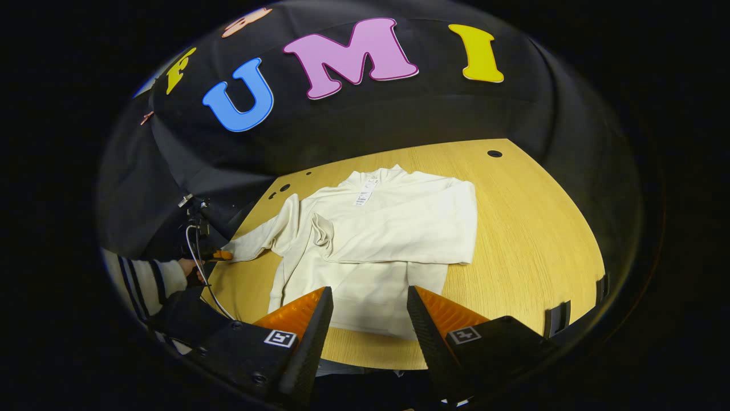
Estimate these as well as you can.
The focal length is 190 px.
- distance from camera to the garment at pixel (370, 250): 34.7 centimeters
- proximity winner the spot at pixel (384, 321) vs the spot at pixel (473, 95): The spot at pixel (384, 321)
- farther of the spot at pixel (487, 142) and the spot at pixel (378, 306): The spot at pixel (487, 142)
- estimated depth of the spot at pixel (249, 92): 41.8 centimeters
